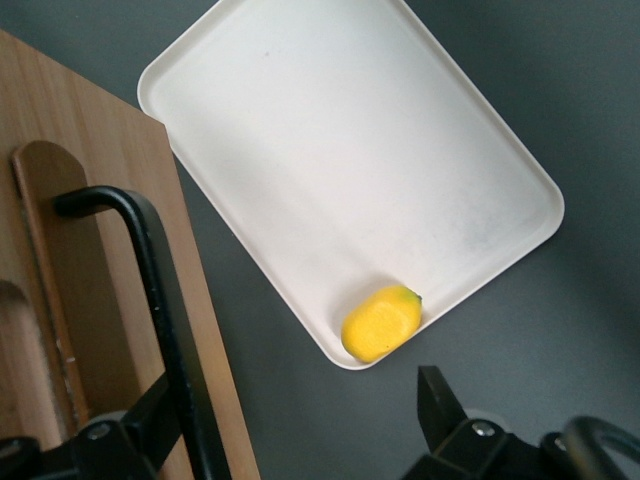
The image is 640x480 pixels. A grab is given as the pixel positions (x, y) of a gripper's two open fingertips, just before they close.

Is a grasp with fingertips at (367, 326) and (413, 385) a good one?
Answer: No

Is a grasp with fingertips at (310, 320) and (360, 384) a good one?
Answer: No

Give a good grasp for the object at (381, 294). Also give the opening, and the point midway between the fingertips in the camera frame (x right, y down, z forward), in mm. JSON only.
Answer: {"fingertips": [[358, 289], [403, 348]], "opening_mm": 70, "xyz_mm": [53, 74, 366]}

